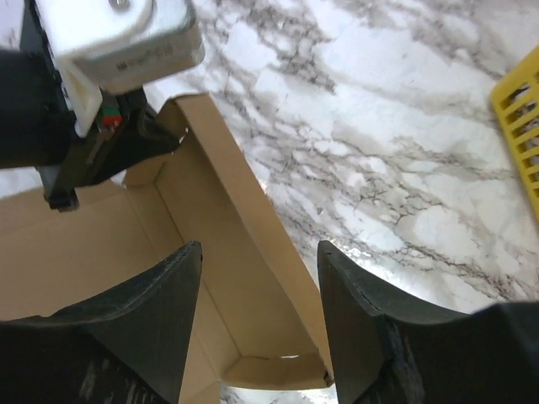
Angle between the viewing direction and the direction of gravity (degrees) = 6
